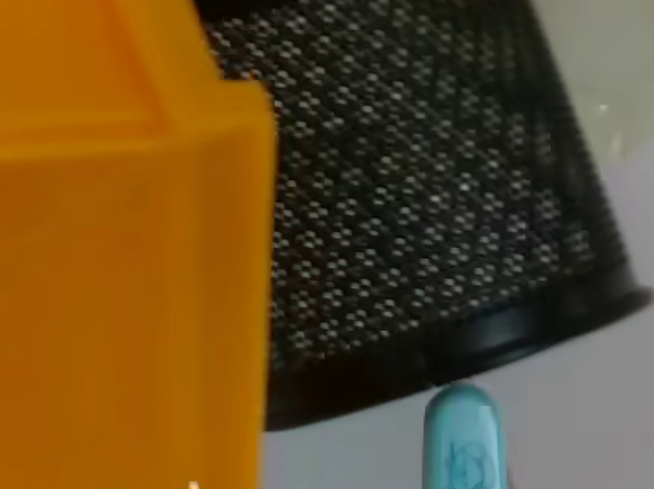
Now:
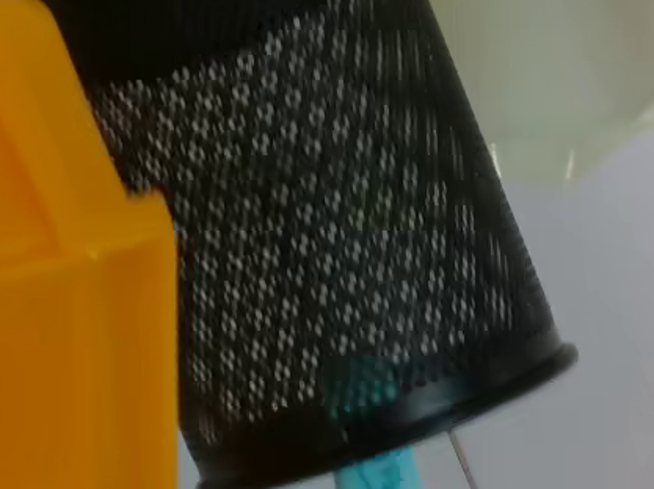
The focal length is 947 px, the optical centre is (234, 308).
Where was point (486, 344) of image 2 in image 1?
[567, 281]
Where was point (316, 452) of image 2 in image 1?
[392, 379]
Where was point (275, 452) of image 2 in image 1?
[350, 380]
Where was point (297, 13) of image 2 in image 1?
out of view
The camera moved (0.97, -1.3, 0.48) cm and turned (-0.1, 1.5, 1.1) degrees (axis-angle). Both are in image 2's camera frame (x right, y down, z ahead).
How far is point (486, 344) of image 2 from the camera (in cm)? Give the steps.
Same point in image 1: (567, 281)
Lens distortion: small
Corrected for the turn = (567, 281) rotated by (0.1, -1.5, -1.1) degrees = (539, 273)
Shift in y = 273 − 344 = -71 px
Pixels from centre = 273 − 308 = -35 px
Depth = (focal length × move down − pixels from centre × move ahead) / shift = (947 × (-1.3) − (-35) × 0.48) / (-71) = (-1231.1 − (-16.8)) / (-71) = -1214.3 / (-71) = 17.1 cm
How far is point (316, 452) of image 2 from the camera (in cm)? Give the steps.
Same point in image 1: (392, 379)
Lens distortion: small
Corrected for the turn = (392, 379) rotated by (0.1, -1.5, -1.1) degrees = (368, 374)
Shift in y = 374 − 452 = -78 px
Pixels from centre = 374 − 308 = 66 px
Depth = (focal length × move down − pixels from centre × move ahead) / shift = (947 × (-1.3) − 66 × 0.48) / (-78) = (-1231.1 − 31.68) / (-78) = -1262.78 / (-78) = 16.2 cm
